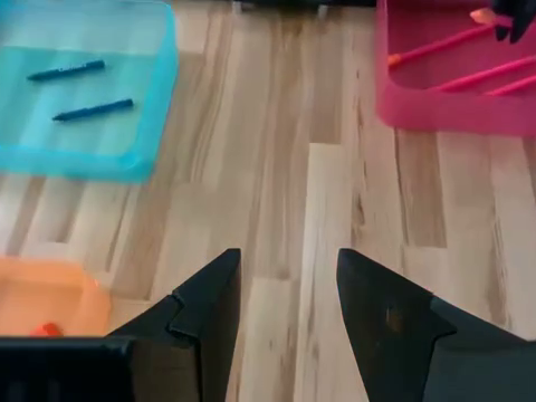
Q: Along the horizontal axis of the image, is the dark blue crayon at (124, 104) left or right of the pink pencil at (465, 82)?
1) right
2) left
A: 2
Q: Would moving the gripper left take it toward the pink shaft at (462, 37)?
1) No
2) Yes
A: 1
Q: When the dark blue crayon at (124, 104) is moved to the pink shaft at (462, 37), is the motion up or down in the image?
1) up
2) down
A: 1
